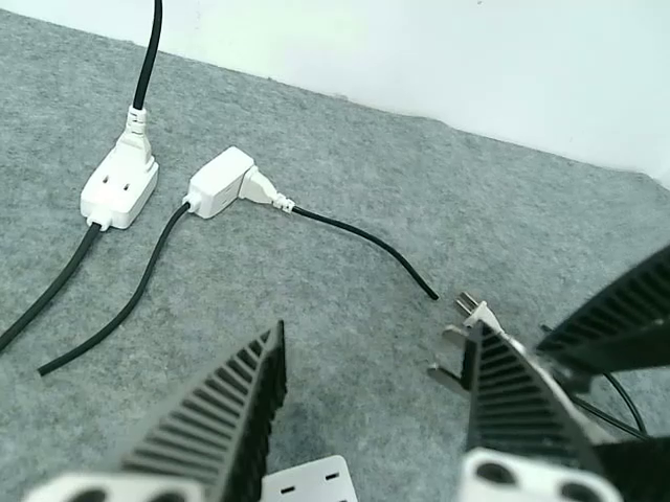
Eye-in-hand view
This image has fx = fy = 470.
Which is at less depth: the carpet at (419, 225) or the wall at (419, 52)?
the carpet

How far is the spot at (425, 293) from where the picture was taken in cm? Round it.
approx. 29 centimeters

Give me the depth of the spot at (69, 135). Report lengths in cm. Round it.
approx. 27 centimeters

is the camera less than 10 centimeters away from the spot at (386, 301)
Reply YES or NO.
NO

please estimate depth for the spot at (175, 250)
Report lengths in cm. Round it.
approx. 25 centimeters

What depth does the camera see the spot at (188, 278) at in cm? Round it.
approx. 24 centimeters

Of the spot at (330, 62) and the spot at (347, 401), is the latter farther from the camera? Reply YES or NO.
NO

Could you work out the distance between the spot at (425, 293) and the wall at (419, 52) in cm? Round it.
approx. 22 centimeters

